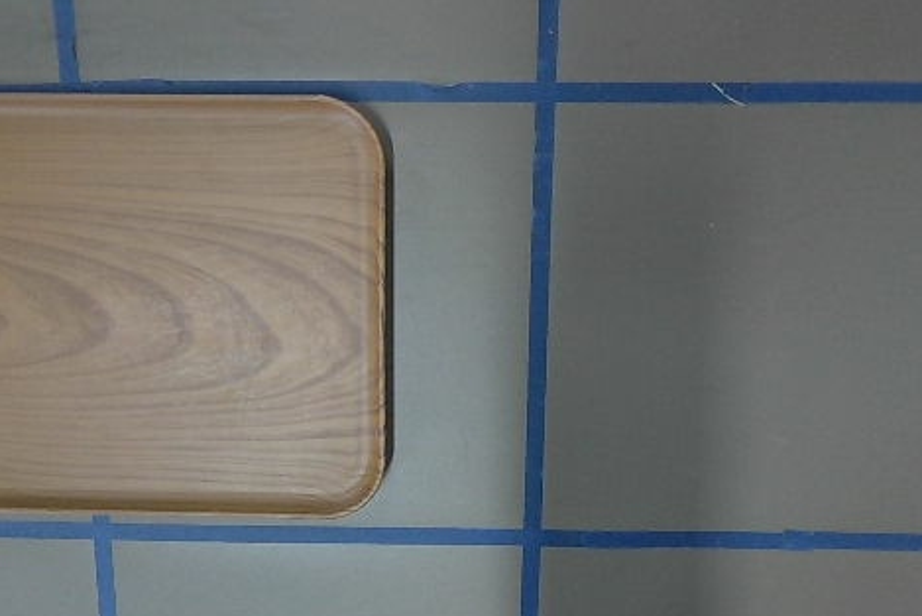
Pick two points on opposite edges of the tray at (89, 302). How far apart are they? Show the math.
Real span ≈ 22.1 cm
Edge pixels: (96, 97), (96, 508)
Span in pixels = 508 − 97 = 411 px
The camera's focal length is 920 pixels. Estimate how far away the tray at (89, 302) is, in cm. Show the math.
Depth = focal length × real span ÷ span in pixels = 920 × 22.1 ÷ 411 = 49.5 cm
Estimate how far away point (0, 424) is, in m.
0.501
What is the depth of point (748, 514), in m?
0.504
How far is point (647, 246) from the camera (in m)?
0.475
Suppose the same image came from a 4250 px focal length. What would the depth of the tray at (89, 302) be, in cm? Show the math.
Depth = focal length × real span ÷ span in pixels = 4250 × 22.1 ÷ 411 = 228.5 cm
